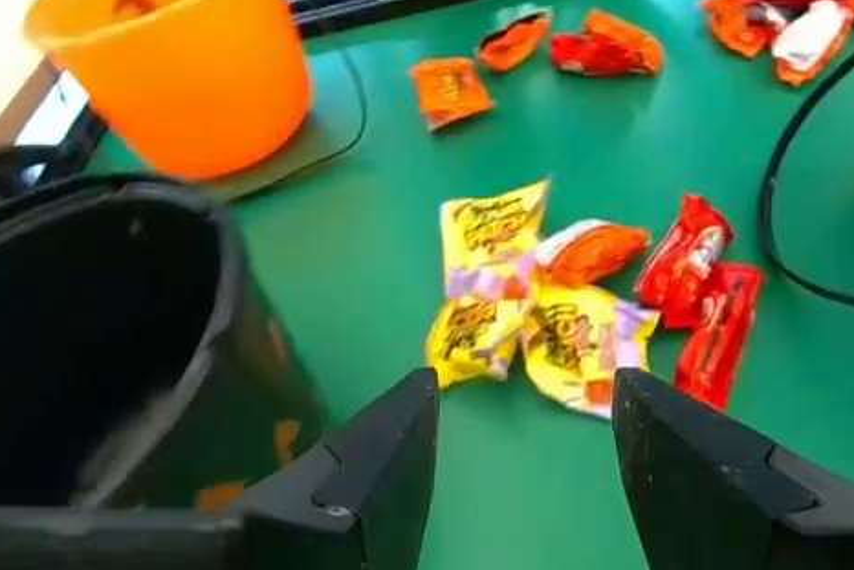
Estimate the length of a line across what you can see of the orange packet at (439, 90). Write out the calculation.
Real size ≈ 5.0 cm
Edge pixels: (418, 99), (477, 77)
Size in pixels = √((477 - 418)² + (99 - 77)²) = 63 px
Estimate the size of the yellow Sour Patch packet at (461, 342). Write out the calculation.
Real size ≈ 4.6 cm
Edge pixels: (428, 340), (516, 346)
Size in pixels = √((516 - 428)² + (346 - 340)²) = 88 px
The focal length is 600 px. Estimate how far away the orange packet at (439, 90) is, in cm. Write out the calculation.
Distance = focal length × real size / size in pixels = 600 × 5.0 / 63 = 47.6 cm
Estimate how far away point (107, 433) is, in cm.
31.1
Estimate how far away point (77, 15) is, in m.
0.436
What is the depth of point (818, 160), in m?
0.349
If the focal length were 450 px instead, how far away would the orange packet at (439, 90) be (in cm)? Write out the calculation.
Distance = focal length × real size / size in pixels = 450 × 5.0 / 63 = 35.7 cm
